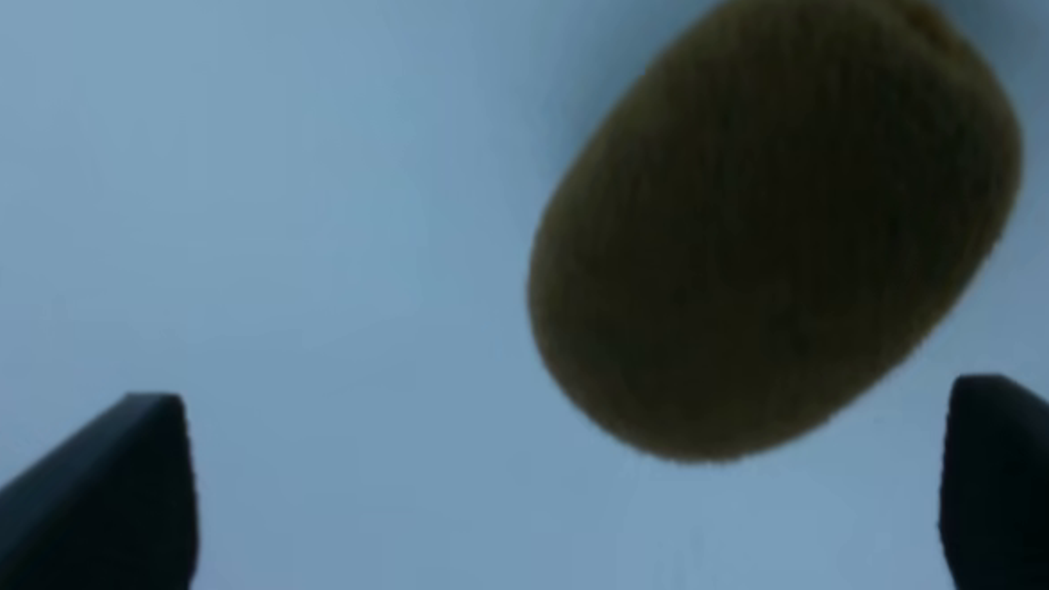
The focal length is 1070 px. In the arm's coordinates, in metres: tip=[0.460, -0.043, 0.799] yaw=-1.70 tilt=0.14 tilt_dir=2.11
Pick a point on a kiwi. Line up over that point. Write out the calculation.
Kiwi: pixel (778, 210)
Where the gripper would land: (585, 278)
Error right in the image ≈ 0.026 m
Error up in the image ≈ 0.012 m
Image right, in the arm's axes = (cos(yaw), sin(yaw)) = (cos(-1.70), sin(-1.70)) = (-0.129, -0.992)
Image up, in the arm's axes = (-sin(yaw), cos(yaw)) = (0.992, -0.129)
Move = error right × image right + error up × image up = 0.026 × (-0.129, -0.992) + 0.012 × (0.992, -0.129) = (0.009, -0.027) m
Target = tip + move = (0.460, -0.043) + (0.009, -0.027) = (0.469, -0.070) m
Length of the move = √(0.009² + (-0.027)²) = 0.028 m
Lined up already (within 0.02 m)? 0.028 ≥ 0.02, so no
